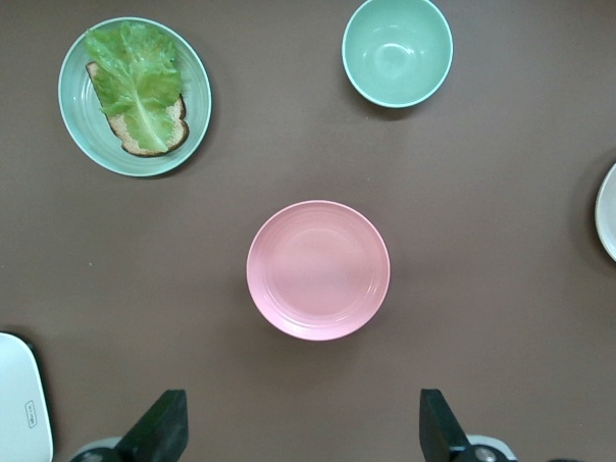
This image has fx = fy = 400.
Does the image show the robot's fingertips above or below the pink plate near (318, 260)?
Below
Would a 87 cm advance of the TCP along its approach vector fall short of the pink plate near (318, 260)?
Nope
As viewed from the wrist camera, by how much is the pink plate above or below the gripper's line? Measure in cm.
1.0 cm up
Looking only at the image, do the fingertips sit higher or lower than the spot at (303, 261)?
Lower
